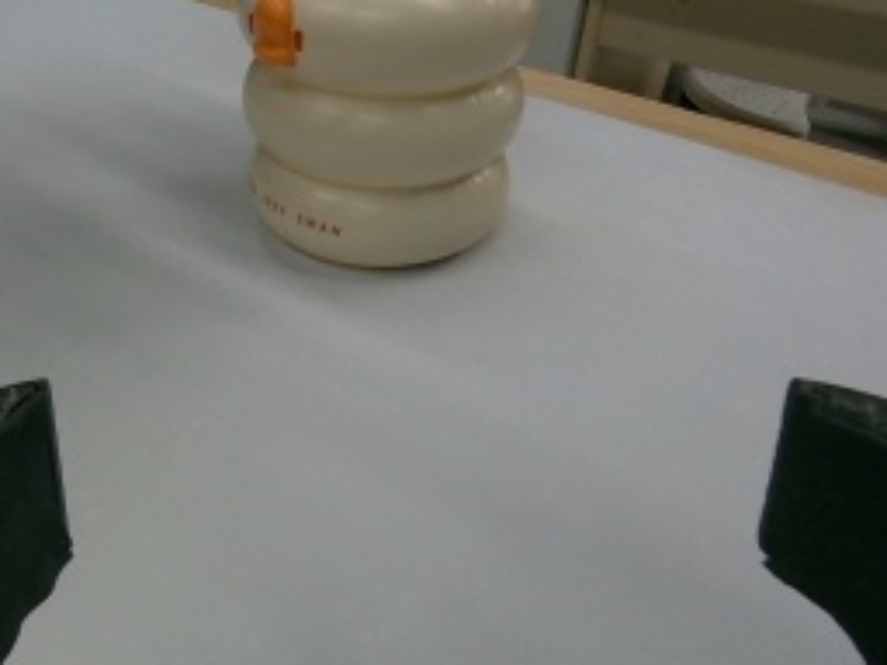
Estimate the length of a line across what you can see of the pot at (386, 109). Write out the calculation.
True size ≈ 9.6 cm
Edge pixels: (244, 107), (521, 107)
Size in the image = 521 - 244 = 277 px
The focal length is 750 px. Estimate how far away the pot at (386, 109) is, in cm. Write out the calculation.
Depth = focal length * true size / size in the image = 750 * 9.6 / 277 = 26.0 cm
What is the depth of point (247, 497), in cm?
20.1
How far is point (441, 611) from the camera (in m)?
0.177
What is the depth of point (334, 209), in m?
0.263
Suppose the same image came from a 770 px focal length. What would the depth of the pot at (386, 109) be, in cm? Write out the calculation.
Depth = focal length * true size / size in the image = 770 * 9.6 / 277 = 26.7 cm
